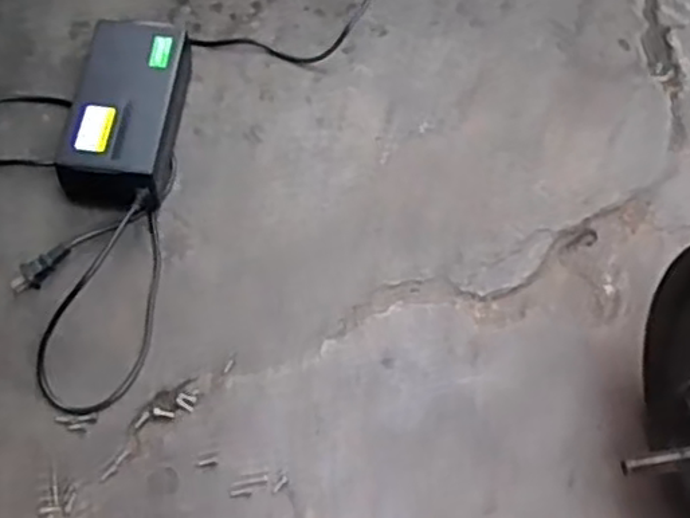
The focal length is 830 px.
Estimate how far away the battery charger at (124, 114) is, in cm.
75.0
